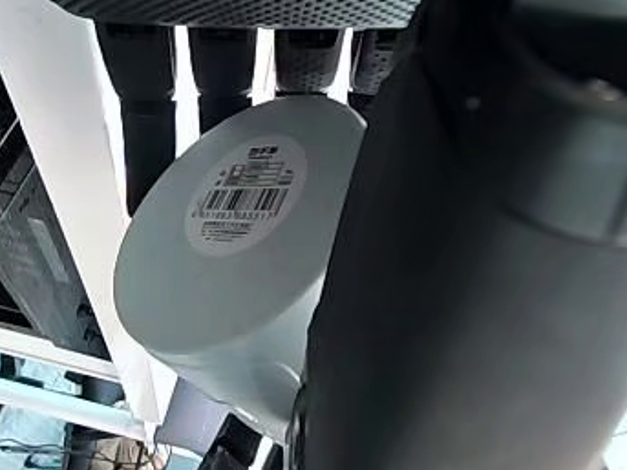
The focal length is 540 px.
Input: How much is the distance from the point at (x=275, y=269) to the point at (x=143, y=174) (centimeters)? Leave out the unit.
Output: 6.5
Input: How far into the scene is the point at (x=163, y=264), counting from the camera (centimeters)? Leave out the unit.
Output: 12.1
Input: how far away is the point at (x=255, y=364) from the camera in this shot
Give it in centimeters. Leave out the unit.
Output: 10.6
